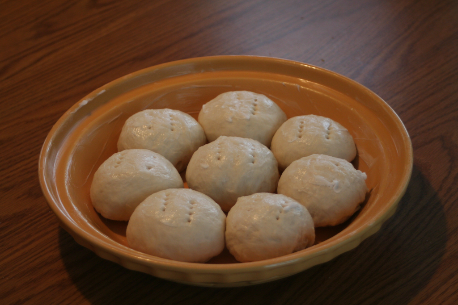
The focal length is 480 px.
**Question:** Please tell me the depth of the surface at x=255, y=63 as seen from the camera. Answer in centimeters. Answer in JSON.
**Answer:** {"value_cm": 43.5}

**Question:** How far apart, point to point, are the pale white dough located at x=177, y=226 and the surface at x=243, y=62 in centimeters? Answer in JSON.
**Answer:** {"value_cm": 18.5}

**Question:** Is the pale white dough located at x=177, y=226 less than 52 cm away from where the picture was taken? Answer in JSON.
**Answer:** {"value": true}

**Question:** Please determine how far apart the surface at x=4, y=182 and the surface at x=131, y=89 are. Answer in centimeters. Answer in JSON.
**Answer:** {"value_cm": 13.0}

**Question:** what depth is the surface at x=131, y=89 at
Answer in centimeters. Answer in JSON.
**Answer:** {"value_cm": 42.5}

